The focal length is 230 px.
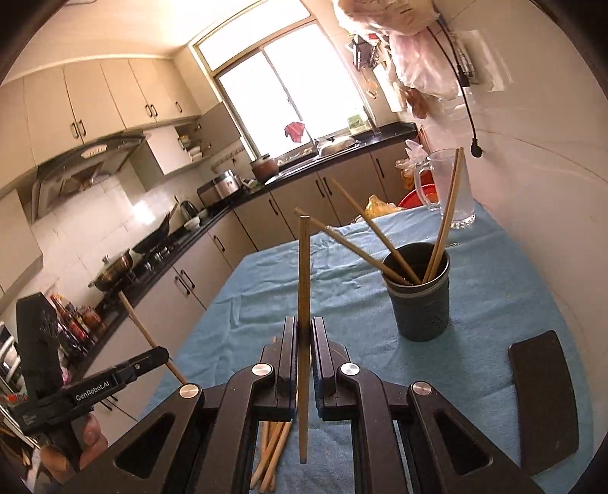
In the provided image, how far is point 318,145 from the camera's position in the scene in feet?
5.274

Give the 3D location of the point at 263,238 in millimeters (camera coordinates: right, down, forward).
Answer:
(-282, -196, 1829)

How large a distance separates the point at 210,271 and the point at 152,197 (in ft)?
3.079

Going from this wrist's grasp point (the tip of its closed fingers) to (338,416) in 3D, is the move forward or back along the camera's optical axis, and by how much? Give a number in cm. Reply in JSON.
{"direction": "back", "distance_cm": 6.7}

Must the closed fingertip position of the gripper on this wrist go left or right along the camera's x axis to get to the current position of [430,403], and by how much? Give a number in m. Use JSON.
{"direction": "right", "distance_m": 0.038}

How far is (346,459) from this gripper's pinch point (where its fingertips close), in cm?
17.8

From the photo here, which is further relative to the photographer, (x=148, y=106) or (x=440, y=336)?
(x=148, y=106)

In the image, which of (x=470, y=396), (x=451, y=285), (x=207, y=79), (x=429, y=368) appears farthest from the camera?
(x=207, y=79)

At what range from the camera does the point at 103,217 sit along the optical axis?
46.98 inches

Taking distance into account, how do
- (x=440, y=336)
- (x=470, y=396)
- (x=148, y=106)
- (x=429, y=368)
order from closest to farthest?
1. (x=470, y=396)
2. (x=429, y=368)
3. (x=440, y=336)
4. (x=148, y=106)

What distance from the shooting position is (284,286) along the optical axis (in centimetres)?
50.7

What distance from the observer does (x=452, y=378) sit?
19.3 centimetres

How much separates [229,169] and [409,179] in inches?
66.67

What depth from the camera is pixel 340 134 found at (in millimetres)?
1766

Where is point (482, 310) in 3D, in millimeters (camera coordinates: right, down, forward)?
(244, 63, 236)

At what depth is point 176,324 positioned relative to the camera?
42.41 inches

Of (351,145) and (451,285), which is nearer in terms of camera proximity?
(451,285)

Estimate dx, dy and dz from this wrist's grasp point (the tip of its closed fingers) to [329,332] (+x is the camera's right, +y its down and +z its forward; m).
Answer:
(0.044, 0.070, 0.214)

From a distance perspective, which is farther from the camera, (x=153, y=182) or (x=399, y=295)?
(x=153, y=182)

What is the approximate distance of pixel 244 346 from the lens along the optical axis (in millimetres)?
395

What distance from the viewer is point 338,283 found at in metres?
0.436

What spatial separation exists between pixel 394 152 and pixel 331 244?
40.92 inches

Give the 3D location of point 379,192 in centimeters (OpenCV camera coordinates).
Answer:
(52.0, -45.8, 140.2)

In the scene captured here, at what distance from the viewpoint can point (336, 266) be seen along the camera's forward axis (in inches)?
18.87

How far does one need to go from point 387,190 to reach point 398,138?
348mm

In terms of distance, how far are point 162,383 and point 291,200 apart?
1414 millimetres

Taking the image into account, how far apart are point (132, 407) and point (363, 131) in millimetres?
2382
